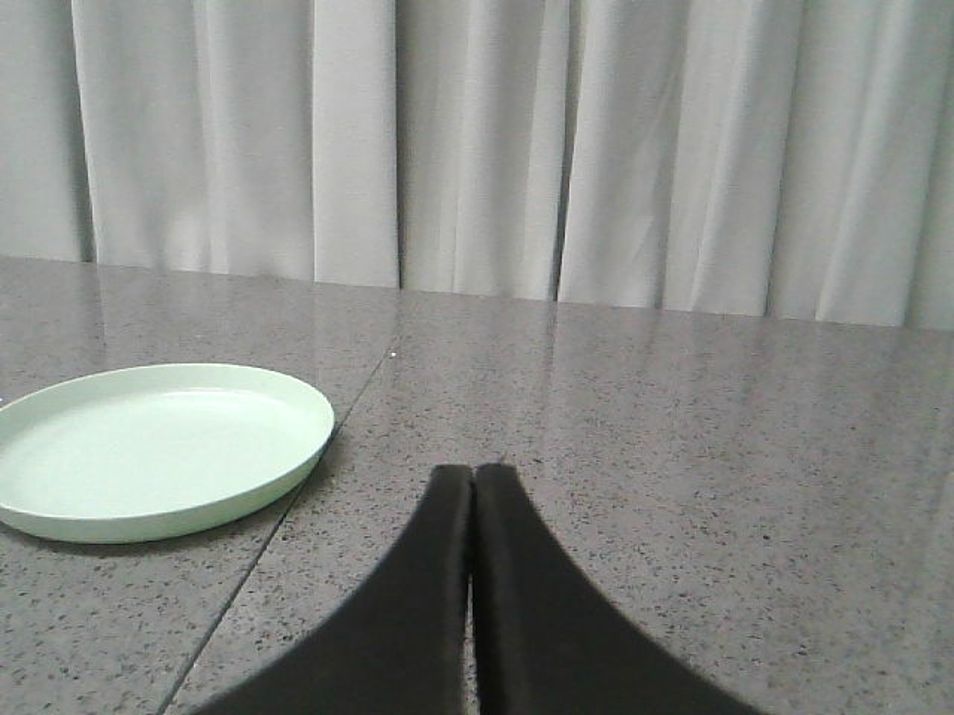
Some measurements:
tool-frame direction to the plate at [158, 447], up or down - Down.
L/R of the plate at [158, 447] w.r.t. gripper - Left.
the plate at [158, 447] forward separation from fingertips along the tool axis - 0.275 m.
